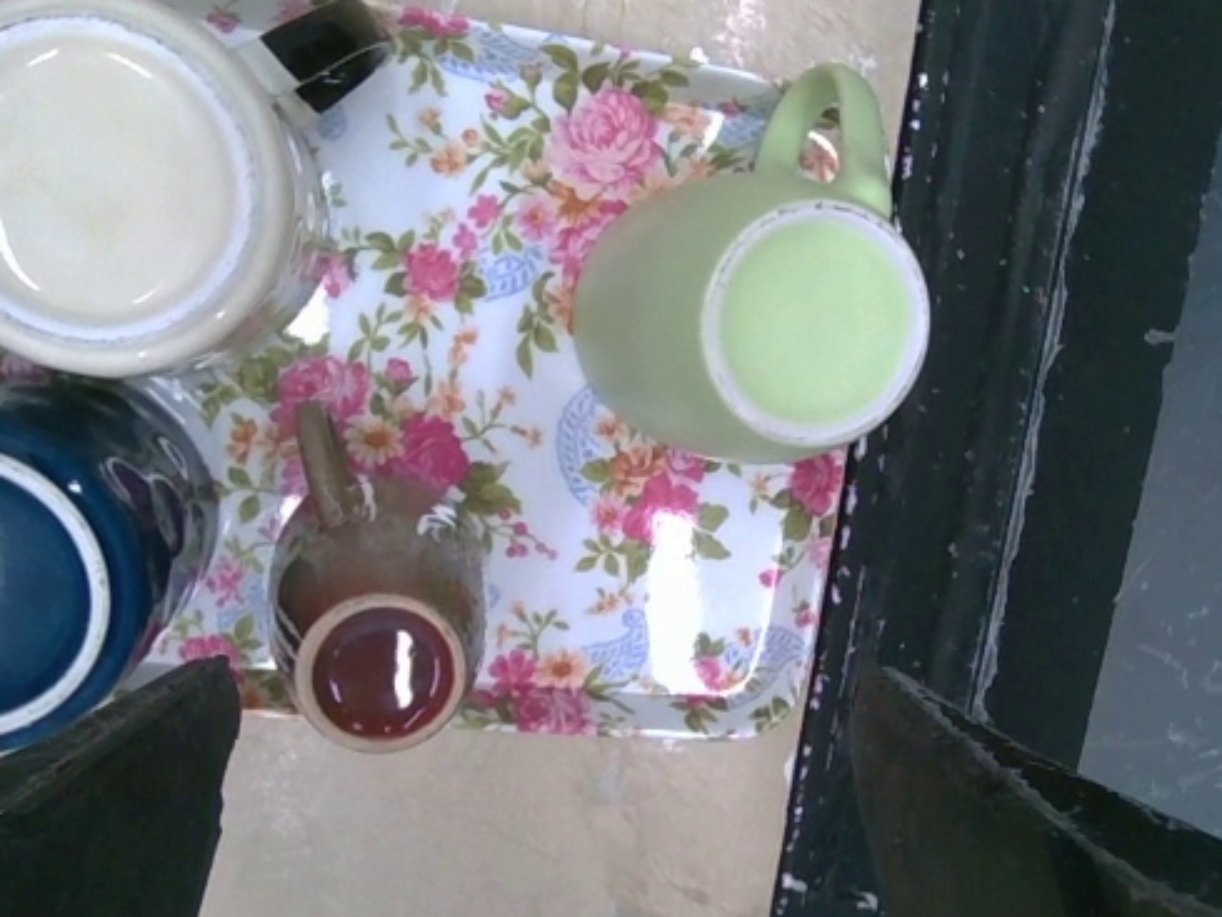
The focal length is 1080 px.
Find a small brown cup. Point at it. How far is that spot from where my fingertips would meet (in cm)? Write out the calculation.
Where the fingertips would meet: at (544, 686), depth ≈ 14.8 cm
Small brown cup: at (376, 575), depth ≈ 26.2 cm
Forward = object depth - fingertip depth = 26.2 - 14.8 = 11.4 cm
Right of the fingertips ≈ -4.7 cm
Down from the fingertips ≈ -0.8 cm
Total distance = √(forward² + right² + down²) = √(11.4² + (-4.7)² + (-0.8)²) = 12.4 cm
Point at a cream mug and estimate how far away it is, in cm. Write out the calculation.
Location: (111, 193)
Edges: (124, 375), (145, 0)
Span in pixels = √((145 - 124)² + (375 - 0)²) = 376 px
True span ≈ 7.9 cm
Depth = focal length · true span / span in pixels = 1080 · 7.9 / 376 = 22.7 cm
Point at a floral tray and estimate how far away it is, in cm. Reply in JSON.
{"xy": [516, 131], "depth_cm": 32.5}
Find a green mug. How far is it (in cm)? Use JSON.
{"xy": [750, 318], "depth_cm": 24.5}
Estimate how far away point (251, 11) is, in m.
0.30
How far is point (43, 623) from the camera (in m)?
0.24
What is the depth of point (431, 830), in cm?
36.5
